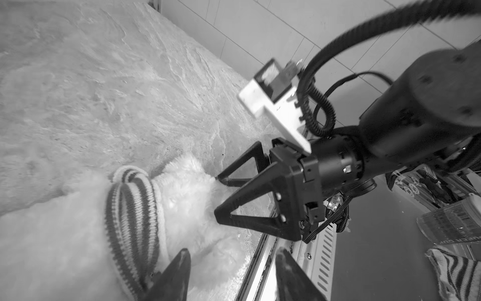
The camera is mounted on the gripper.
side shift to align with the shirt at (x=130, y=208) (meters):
0.092 to the left
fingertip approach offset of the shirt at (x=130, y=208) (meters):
0.060
